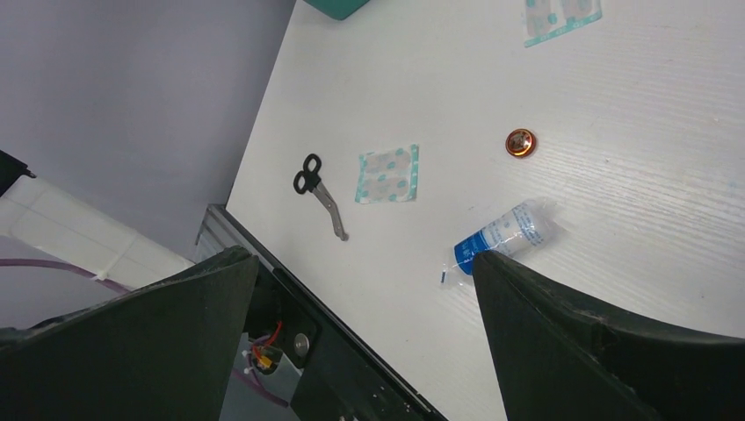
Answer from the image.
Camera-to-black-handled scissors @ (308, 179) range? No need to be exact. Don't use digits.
twenty-one inches
